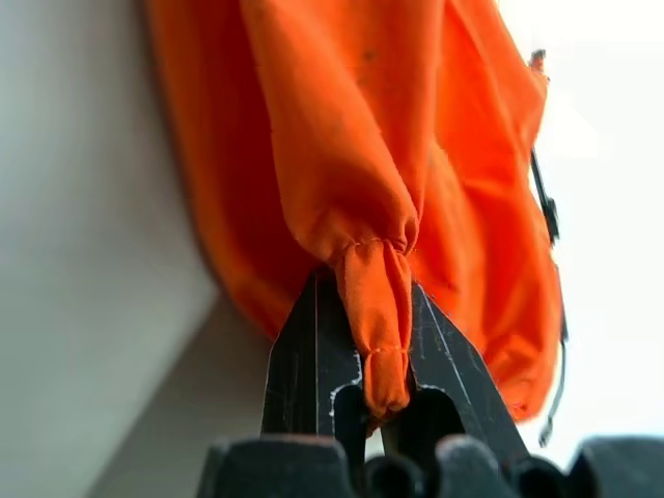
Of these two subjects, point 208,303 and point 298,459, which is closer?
point 298,459

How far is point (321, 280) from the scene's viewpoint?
0.073m

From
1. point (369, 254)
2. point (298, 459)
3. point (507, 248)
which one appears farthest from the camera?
point (507, 248)

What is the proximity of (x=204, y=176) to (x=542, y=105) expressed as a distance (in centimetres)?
13.7

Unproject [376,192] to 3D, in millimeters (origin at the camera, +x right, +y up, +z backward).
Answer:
(8, 9, -69)

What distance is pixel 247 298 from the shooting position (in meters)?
0.085

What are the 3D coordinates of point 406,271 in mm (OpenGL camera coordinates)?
(13, -4, -70)

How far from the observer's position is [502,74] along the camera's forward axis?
14.4 cm

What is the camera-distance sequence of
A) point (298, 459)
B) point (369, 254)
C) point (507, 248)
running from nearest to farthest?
point (298, 459)
point (369, 254)
point (507, 248)

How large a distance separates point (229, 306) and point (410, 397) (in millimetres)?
42

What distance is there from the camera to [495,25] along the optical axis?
0.141m

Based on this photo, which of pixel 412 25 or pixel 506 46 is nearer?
pixel 412 25

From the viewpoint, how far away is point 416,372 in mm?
61

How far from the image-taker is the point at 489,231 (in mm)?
134

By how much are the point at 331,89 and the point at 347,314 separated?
0.037 meters

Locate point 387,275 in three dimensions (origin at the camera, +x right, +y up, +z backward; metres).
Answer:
(0.010, -0.005, -0.068)

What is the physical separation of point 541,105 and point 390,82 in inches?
4.13

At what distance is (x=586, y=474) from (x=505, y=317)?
8.9cm

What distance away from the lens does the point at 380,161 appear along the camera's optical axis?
0.069 metres

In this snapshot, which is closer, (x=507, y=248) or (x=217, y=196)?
(x=217, y=196)

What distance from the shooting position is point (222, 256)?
8.3 centimetres

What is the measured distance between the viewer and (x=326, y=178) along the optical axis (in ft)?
0.229
